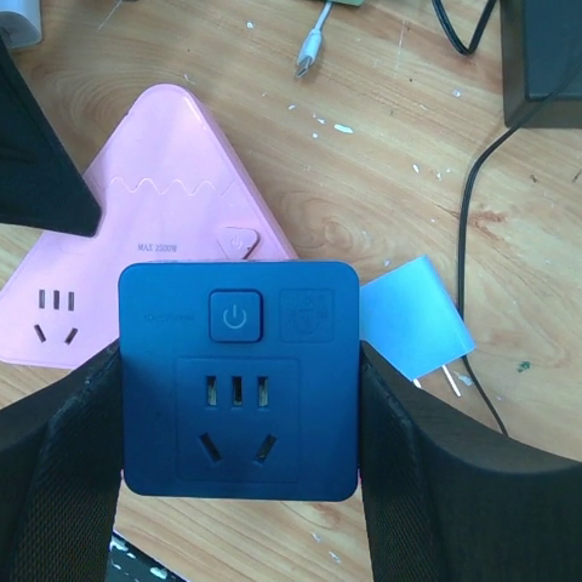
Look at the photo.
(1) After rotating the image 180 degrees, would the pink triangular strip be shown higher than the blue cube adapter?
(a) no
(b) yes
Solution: (a)
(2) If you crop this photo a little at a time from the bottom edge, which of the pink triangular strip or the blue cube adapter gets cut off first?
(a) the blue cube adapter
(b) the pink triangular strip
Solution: (a)
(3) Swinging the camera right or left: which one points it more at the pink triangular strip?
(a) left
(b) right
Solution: (a)
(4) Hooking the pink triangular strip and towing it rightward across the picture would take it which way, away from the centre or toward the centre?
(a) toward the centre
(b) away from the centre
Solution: (a)
